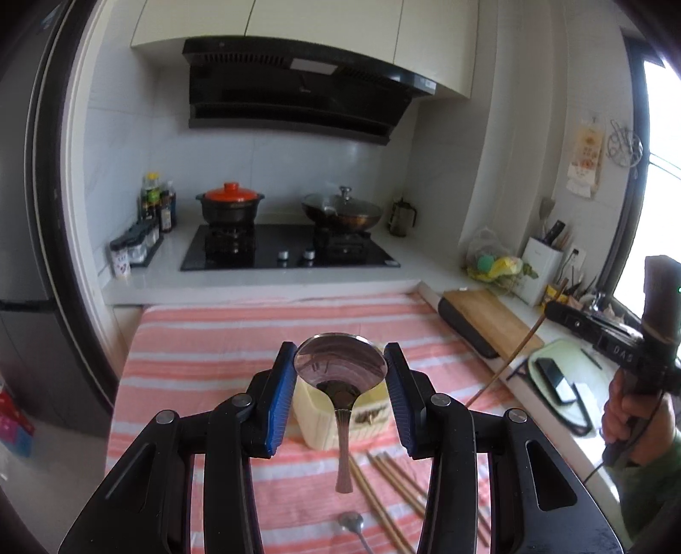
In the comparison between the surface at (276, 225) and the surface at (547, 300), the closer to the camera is the surface at (547, 300).
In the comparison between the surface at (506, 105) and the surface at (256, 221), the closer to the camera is the surface at (506, 105).
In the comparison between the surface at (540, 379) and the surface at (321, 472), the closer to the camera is the surface at (321, 472).
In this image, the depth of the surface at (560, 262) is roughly 81 cm.
